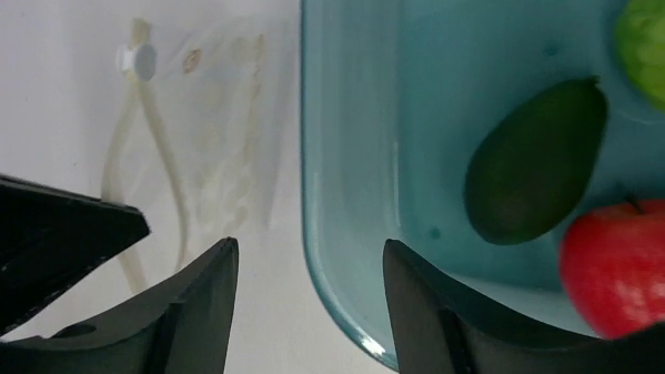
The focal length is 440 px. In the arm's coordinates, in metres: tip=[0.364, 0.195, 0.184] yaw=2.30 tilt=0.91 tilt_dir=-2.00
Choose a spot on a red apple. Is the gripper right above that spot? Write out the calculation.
Red apple: pixel (612, 255)
Going straight down, the gripper lands at: (426, 206)
Error right in the image ≈ 0.102 m
Error up in the image ≈ -0.015 m
Image right, in the arm's axes = (cos(yaw), sin(yaw)) = (cos(2.30), sin(2.30)) = (-0.666, 0.746)
Image up, in the arm's axes = (-sin(yaw), cos(yaw)) = (-0.746, -0.666)
Move = error right × image right + error up × image up = 0.102 × (-0.666, 0.746) + (-0.015) × (-0.746, -0.666) = (-0.057, 0.086) m
Target = tip + move = (0.364, 0.195) + (-0.057, 0.086) = (0.307, 0.281) m
Distance to move = √((-0.057)² + 0.086²) = 0.103 m
Lined up (within 0.02 m)? 0.103 ≥ 0.02, so no
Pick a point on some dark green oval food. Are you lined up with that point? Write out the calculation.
Dark green oval food: pixel (530, 169)
Going straight down, the gripper lands at: (426, 206)
Error right in the image ≈ 0.067 m
Error up in the image ≈ 0.026 m
Image right, in the arm's axes = (cos(yaw), sin(yaw)) = (cos(2.30), sin(2.30)) = (-0.666, 0.746)
Image up, in the arm's axes = (-sin(yaw), cos(yaw)) = (-0.746, -0.666)
Move = error right × image right + error up × image up = 0.067 × (-0.666, 0.746) + 0.026 × (-0.746, -0.666) = (-0.064, 0.033) m
Target = tip + move = (0.364, 0.195) + (-0.064, 0.033) = (0.300, 0.228) m
Distance to move = √((-0.064)² + 0.033²) = 0.072 m
Lined up (within 0.02 m)? 0.072 ≥ 0.02, so no
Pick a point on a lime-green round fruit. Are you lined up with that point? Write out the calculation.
Lime-green round fruit: pixel (641, 21)
Going straight down, the gripper lands at: (426, 206)
Error right in the image ≈ 0.110 m
Error up in the image ≈ 0.091 m
Image right, in the arm's axes = (cos(yaw), sin(yaw)) = (cos(2.30), sin(2.30)) = (-0.666, 0.746)
Image up, in the arm's axes = (-sin(yaw), cos(yaw)) = (-0.746, -0.666)
Move = error right × image right + error up × image up = 0.110 × (-0.666, 0.746) + 0.091 × (-0.746, -0.666) = (-0.141, 0.021) m
Target = tip + move = (0.364, 0.195) + (-0.141, 0.021) = (0.223, 0.216) m
Distance to move = √((-0.141)² + 0.021²) = 0.143 m
Lined up (within 0.02 m)? 0.143 ≥ 0.02, so no
